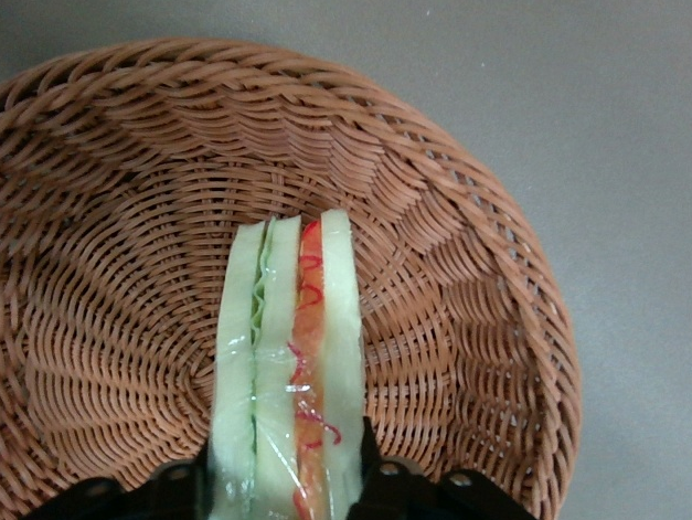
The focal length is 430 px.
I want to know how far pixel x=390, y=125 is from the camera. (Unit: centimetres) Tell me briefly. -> 14.6 cm.
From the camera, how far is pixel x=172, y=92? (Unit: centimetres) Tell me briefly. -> It's about 15.1 cm away.
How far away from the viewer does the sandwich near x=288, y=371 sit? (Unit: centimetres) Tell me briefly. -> About 13.8 cm from the camera.
